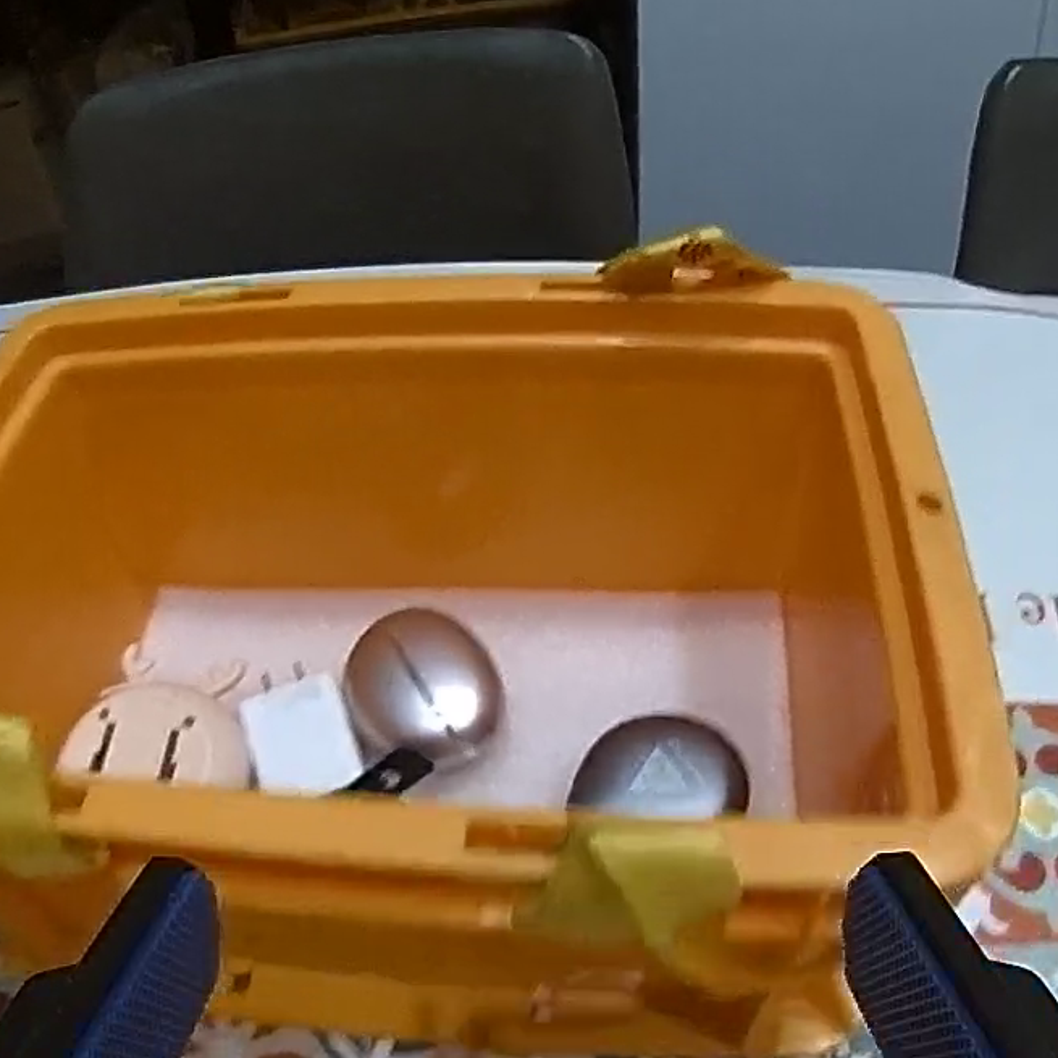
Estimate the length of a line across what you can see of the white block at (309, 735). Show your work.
Physical span: about 3.5 cm
Edge pixels: (251, 757), (348, 721)
Span in the image = sqrt((348 - 251)^2 + (757 - 721)^2) = 103 px
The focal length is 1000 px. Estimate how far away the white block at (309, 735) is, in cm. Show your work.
Depth = focal length * physical span / span in the image = 1000 * 3.5 / 103 = 34.0 cm
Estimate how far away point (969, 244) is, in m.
0.530
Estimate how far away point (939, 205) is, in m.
0.896
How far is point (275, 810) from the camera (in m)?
0.186
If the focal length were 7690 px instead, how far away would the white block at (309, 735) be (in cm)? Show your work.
Depth = focal length * physical span / span in the image = 7690 * 3.5 / 103 = 261.3 cm
